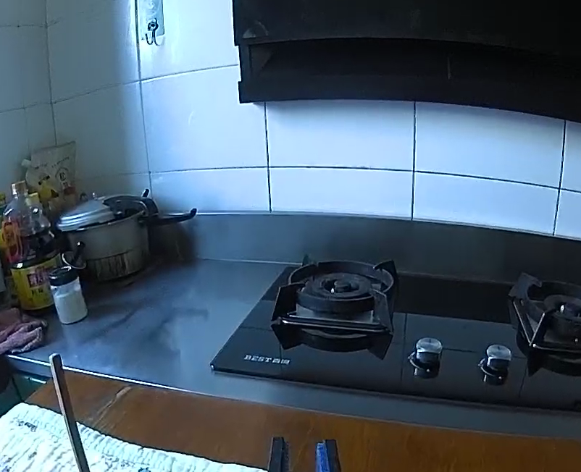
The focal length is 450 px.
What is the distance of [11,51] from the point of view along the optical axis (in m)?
0.974

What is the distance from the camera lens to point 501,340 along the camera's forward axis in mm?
680

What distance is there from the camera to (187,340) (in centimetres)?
72.8

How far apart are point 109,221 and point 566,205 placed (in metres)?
1.004

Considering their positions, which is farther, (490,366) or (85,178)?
(85,178)

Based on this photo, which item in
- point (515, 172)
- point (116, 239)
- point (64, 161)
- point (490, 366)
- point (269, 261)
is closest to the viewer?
point (490, 366)

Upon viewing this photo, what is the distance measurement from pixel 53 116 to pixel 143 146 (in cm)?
34.2

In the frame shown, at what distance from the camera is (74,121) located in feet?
3.756

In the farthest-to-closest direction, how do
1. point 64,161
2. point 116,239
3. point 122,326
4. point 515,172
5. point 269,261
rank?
point 64,161 > point 269,261 > point 116,239 > point 515,172 > point 122,326

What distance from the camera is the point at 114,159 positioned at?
1.144 m

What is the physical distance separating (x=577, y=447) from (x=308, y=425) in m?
0.340

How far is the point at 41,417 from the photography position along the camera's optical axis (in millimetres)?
506

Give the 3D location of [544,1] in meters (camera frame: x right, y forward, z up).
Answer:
(0.467, 0.673, 0.486)

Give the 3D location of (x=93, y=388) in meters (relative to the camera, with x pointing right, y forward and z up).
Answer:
(-0.290, 0.579, -0.210)

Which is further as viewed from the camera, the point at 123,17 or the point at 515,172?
the point at 123,17

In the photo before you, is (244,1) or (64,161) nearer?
(244,1)

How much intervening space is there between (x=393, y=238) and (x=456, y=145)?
25.1 cm

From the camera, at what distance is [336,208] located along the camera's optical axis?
1.016 meters

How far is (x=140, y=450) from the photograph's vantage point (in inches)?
17.56

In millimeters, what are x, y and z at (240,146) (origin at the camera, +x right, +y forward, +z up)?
(-117, 1037, 214)

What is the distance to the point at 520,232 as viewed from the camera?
879mm

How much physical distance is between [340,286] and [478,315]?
10.46 inches

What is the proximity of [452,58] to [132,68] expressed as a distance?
756mm
